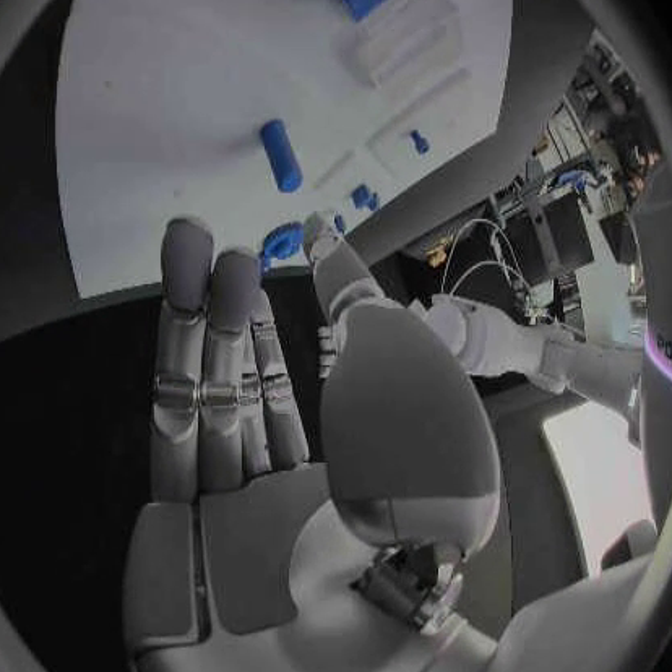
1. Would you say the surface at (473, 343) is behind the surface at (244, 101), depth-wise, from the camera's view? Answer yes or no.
Yes
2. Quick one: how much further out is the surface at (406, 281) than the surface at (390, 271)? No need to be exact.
47 centimetres
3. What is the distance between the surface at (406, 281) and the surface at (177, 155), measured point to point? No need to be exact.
290 centimetres
